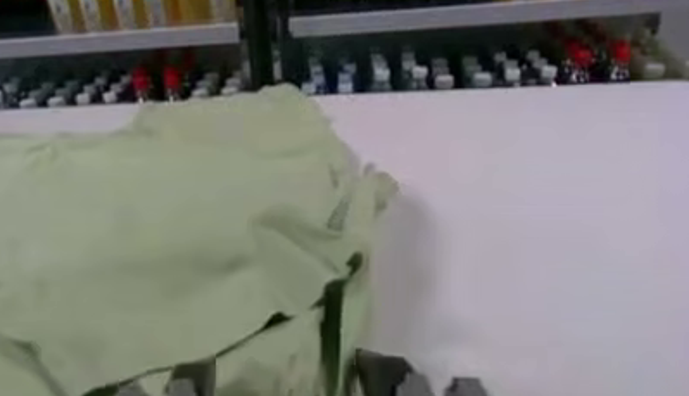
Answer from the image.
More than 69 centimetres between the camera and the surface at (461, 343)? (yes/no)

No

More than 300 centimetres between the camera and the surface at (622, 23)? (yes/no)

No

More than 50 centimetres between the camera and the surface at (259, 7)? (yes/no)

Yes

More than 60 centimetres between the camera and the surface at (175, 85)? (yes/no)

Yes

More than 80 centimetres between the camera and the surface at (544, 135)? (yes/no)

No

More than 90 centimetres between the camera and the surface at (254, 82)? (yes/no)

Yes

